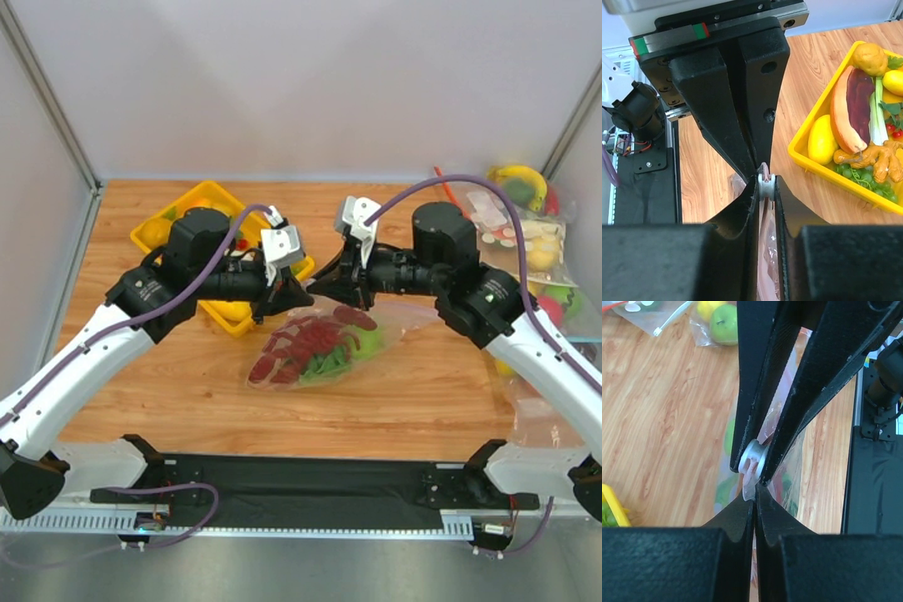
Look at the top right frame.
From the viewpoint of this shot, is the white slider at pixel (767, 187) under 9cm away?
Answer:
no
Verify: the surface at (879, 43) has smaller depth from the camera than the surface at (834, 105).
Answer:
no
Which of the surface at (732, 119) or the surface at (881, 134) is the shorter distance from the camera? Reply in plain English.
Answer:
The closer one is the surface at (732, 119).
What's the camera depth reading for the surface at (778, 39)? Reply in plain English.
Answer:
10cm from the camera.
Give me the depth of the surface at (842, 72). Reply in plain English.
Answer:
Somewhere near 55cm.
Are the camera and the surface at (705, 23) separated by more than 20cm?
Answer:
no
